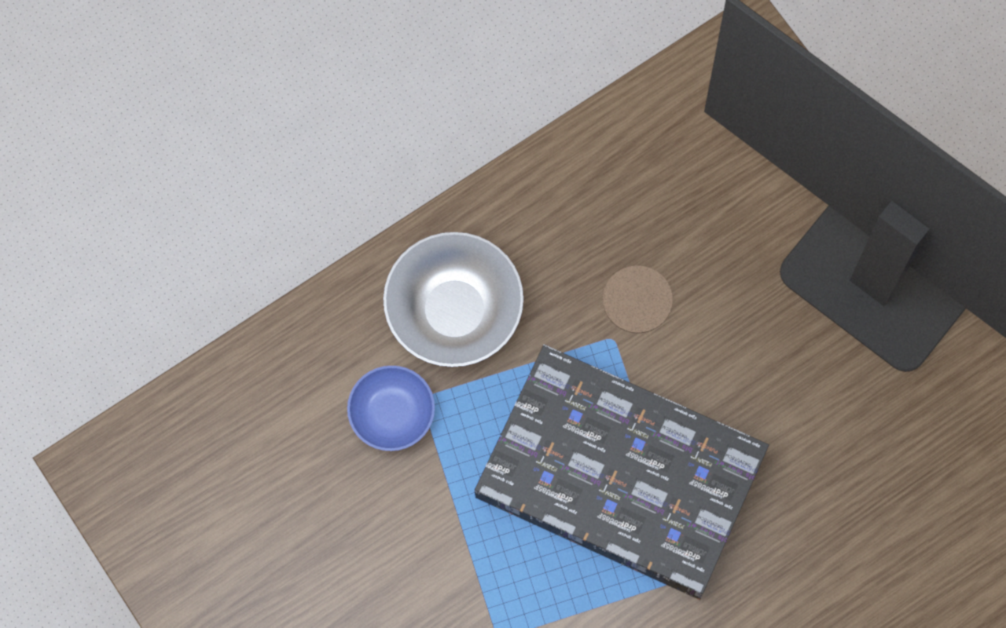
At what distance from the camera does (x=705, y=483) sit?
2.894 meters

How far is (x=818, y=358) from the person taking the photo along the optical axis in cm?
299.1

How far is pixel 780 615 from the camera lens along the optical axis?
290.5 cm

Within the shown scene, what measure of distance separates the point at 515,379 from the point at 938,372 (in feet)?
1.758

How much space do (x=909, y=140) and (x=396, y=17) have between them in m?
1.649

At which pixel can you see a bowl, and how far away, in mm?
(453, 299), 3015 mm

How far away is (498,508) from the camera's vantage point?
2.940 meters

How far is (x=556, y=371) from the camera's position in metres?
2.934

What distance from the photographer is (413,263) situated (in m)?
3.002

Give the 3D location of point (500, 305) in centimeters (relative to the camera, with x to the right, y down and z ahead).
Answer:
(-0.4, -1.1, 300.2)

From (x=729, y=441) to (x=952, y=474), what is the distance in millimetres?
289

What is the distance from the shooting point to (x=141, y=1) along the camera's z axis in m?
4.078

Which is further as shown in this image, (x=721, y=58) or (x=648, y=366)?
(x=648, y=366)

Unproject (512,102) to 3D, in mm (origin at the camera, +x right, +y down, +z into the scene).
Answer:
(17, -362, 4018)

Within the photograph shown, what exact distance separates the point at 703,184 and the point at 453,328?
378 mm

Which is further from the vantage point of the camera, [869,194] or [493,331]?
[493,331]

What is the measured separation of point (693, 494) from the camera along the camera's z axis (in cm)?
289.0

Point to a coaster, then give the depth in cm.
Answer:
[637, 299], 301.1 cm

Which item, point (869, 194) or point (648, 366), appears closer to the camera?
point (869, 194)
